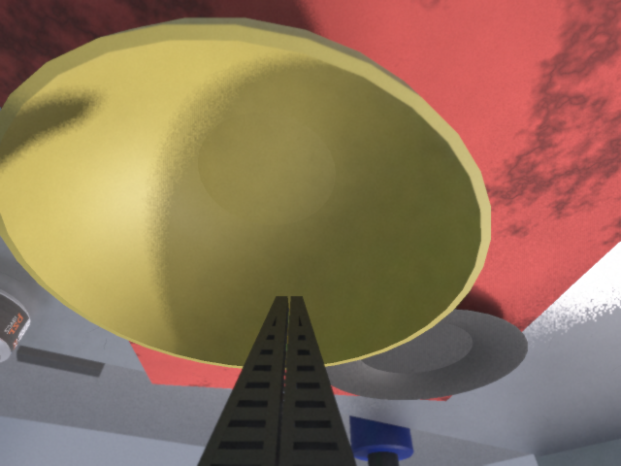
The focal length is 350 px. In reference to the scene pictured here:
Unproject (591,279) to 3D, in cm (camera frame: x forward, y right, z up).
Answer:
(23.9, 19.0, -3.1)

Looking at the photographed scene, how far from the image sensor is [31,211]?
126 mm

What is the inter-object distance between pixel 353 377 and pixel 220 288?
192mm

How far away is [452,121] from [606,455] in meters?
0.625

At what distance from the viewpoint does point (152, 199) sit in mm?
175

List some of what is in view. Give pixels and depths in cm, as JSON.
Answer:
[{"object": "bowl", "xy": [239, 190], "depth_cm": 18.4}, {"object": "plate", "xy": [438, 360], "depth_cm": 32.3}]

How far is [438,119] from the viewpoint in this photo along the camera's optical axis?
87 millimetres

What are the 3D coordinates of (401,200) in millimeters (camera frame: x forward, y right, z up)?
(162, 42, 15)

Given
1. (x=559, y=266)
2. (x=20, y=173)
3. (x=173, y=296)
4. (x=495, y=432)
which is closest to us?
(x=20, y=173)

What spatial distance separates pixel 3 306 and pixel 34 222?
18.4 centimetres

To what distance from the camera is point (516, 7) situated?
12.6 cm

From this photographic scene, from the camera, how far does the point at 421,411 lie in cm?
43.4

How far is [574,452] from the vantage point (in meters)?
0.542

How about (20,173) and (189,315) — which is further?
(189,315)

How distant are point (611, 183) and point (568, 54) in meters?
0.083

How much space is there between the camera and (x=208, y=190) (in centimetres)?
18.4

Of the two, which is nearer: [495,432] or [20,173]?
[20,173]

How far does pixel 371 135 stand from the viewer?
0.148 m
